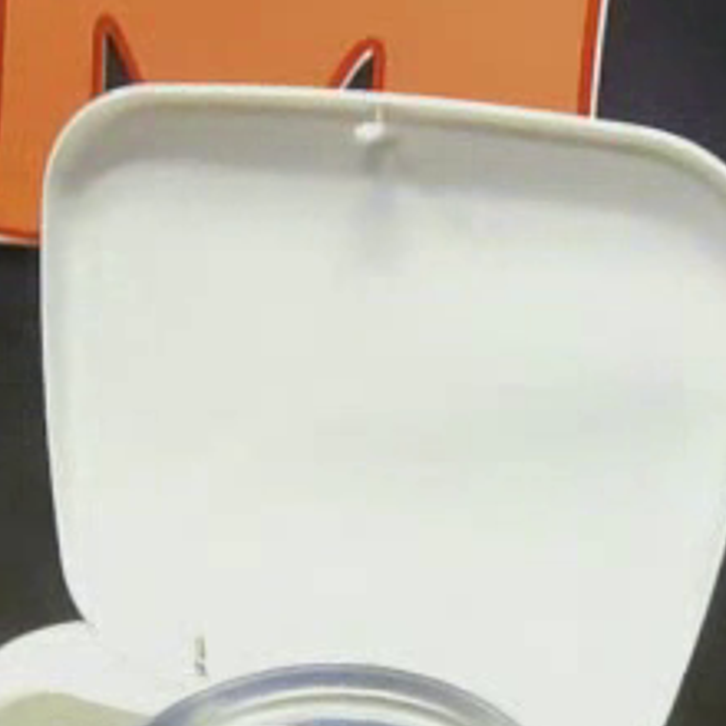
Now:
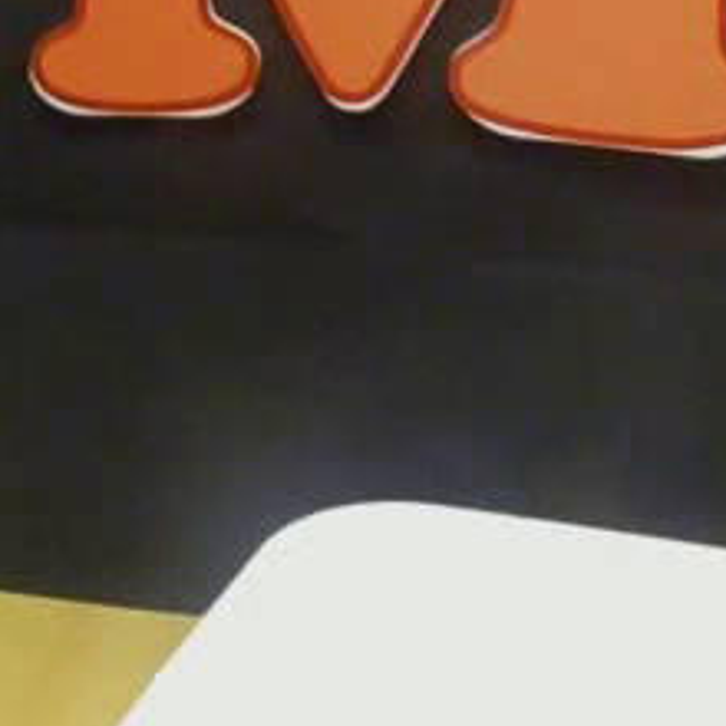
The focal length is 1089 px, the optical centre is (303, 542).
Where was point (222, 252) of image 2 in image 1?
hidden
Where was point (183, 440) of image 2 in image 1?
hidden
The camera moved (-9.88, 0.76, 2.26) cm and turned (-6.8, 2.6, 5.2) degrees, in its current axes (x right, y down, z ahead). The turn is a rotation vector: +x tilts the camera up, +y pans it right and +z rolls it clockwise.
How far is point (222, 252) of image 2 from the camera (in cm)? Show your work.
Same point in image 1: hidden, so can't triangulate
Depth by eye ≈ 52.5 cm
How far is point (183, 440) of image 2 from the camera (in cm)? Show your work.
Same point in image 1: hidden, so can't triangulate
Depth by eye ≈ 60.2 cm
